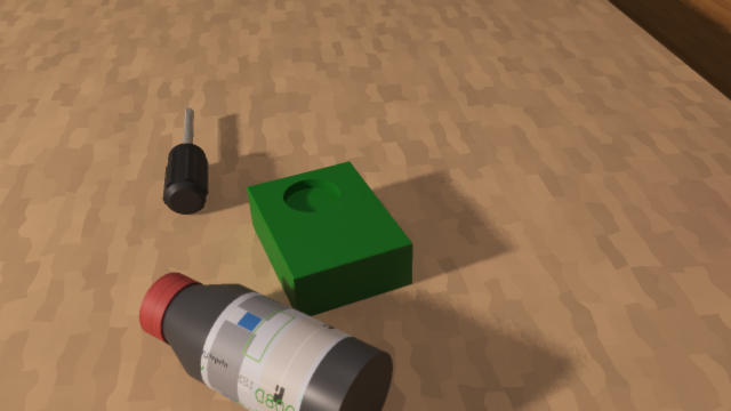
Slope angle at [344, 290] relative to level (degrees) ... 90
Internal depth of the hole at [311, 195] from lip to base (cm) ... 0.6
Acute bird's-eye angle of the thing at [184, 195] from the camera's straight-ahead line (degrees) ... 10
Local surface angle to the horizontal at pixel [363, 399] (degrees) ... 90
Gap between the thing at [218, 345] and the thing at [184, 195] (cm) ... 8.1
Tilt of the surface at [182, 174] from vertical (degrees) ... 82
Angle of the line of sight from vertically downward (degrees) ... 53
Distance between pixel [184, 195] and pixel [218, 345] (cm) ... 14.0
